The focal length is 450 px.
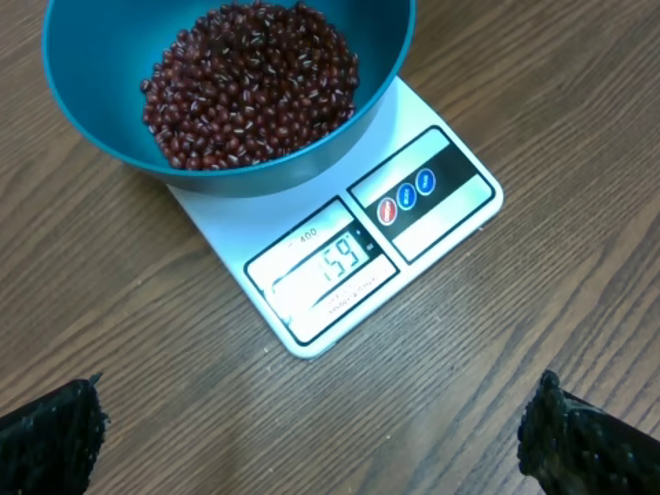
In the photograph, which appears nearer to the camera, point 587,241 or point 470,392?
point 470,392

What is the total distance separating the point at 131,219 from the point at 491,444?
0.244 meters

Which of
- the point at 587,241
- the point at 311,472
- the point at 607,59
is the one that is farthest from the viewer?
the point at 607,59

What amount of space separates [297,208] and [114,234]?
4.65 inches

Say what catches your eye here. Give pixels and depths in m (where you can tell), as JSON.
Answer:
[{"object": "scale", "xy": [223, 226], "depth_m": 0.253}, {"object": "bowl", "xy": [99, 125]}]

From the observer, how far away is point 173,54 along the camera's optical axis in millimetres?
255

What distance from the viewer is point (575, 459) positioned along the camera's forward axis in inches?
3.20

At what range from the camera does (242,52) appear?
9.61 inches

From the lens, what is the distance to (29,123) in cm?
30.2

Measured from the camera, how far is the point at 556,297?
0.252 metres

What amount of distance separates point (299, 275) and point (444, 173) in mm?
102

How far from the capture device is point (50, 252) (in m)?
0.272

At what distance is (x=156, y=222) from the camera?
275 millimetres

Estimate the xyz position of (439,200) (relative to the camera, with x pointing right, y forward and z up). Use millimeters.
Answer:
(62, 255, 27)

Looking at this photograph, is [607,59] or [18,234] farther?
[607,59]

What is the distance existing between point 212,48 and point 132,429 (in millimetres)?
215

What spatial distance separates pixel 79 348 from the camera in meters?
0.252

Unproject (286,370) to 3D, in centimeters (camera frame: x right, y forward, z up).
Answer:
(-2.4, 24.5, -6.8)
